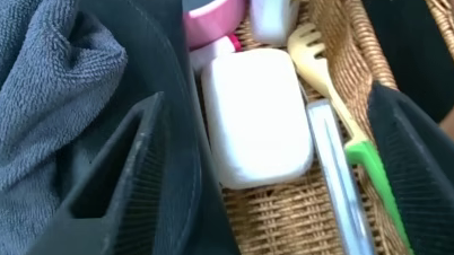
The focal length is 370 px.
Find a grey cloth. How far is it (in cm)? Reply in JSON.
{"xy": [5, 63], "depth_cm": 14.1}
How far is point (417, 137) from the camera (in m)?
0.10
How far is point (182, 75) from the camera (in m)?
0.18
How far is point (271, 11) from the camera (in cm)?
22.6
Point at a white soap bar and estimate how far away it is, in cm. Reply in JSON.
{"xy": [261, 142], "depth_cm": 21.5}
